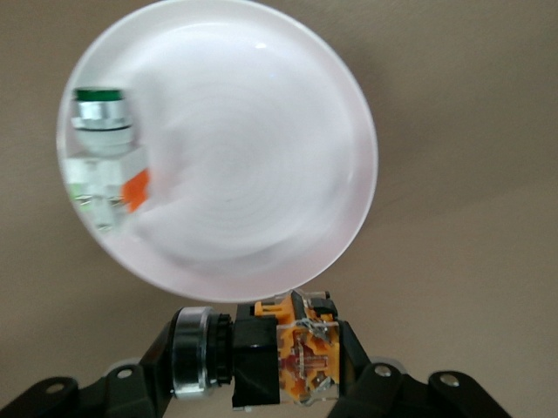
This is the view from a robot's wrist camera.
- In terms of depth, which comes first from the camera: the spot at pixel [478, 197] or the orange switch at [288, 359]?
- the orange switch at [288, 359]
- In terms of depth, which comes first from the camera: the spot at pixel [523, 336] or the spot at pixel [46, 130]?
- the spot at pixel [46, 130]
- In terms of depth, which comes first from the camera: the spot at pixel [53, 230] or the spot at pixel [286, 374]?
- the spot at pixel [286, 374]
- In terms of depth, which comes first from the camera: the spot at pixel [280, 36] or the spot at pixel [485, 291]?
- the spot at pixel [280, 36]
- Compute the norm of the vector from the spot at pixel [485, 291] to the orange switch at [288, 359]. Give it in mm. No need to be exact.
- about 200 millimeters
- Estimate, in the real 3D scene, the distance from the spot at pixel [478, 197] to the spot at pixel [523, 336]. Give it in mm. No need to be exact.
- about 140 millimeters
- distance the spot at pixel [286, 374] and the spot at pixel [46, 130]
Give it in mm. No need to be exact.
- about 204 millimeters
